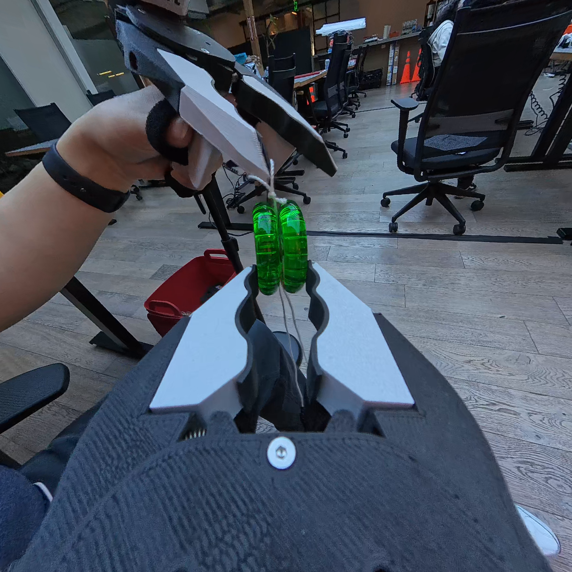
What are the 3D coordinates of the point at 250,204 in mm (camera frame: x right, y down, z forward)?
(-360, -821, 2409)

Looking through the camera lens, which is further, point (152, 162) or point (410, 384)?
point (152, 162)

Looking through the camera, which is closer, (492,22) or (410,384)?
(410,384)

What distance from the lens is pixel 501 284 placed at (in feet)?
3.836

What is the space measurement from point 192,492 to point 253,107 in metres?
0.222

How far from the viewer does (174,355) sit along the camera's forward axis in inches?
3.03

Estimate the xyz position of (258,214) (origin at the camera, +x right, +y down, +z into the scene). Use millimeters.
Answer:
(-15, -39, 130)

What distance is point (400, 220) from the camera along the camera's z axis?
1729 millimetres

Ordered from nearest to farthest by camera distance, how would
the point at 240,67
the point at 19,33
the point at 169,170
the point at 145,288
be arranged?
the point at 240,67
the point at 169,170
the point at 145,288
the point at 19,33

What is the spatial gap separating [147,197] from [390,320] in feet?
10.675

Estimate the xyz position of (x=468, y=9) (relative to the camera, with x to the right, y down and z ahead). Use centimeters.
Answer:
(67.4, -102.0, 88.6)

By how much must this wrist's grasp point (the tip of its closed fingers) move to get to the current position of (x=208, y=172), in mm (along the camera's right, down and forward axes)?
(-49, -61, 4)

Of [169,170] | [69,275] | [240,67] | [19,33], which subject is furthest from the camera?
[19,33]

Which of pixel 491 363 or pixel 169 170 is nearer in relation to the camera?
pixel 169 170

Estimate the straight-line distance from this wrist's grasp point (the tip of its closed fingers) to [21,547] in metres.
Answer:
0.317

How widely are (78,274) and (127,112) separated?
2.305 metres

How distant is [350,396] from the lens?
0.065 m

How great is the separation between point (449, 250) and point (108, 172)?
64.71 inches

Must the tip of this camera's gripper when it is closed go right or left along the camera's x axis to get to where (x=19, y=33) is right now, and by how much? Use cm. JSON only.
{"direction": "left", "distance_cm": 384.2}

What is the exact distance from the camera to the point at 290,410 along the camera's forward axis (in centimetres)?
62.2

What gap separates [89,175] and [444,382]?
28.7 cm

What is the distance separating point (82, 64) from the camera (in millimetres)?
4163

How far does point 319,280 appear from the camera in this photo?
11.6 centimetres

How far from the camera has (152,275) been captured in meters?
1.731

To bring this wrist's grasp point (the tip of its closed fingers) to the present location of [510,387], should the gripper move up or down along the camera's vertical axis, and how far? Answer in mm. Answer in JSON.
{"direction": "down", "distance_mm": 366}

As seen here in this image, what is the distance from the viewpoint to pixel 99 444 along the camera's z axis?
0.055 metres

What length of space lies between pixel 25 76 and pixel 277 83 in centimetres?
467.9
